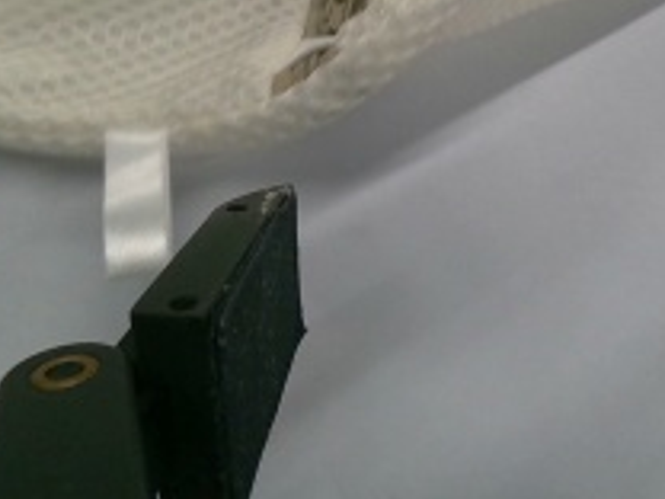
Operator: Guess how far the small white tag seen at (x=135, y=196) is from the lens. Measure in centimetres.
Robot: 14.8
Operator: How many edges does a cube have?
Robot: A cube has 12 edges.
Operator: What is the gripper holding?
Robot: Nothing
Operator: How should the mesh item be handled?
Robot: Grip the mesh fabric gently so it doesn't snag or tear.
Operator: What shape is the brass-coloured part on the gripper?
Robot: A ring
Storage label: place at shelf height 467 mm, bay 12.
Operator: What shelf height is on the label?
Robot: The label gives a shelf height of 467 mm.
